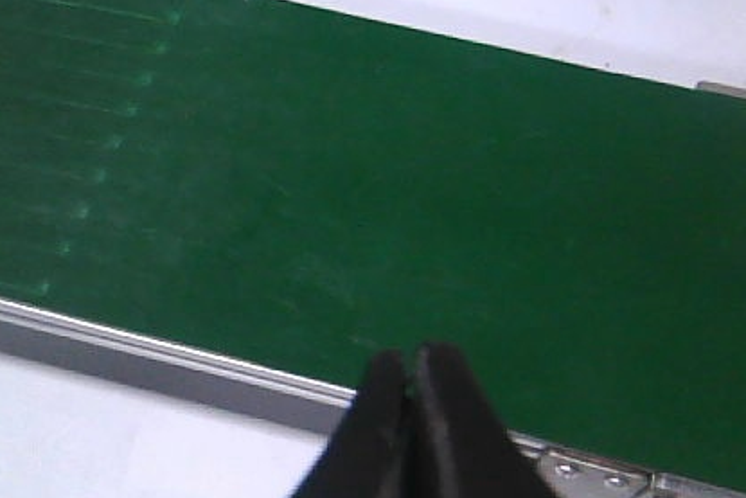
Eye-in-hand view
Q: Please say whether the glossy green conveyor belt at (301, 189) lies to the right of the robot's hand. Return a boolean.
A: False
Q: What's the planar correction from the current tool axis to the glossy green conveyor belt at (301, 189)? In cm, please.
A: 4.4 to the left / 4.5 down
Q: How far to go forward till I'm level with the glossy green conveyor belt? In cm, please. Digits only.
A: 19.9
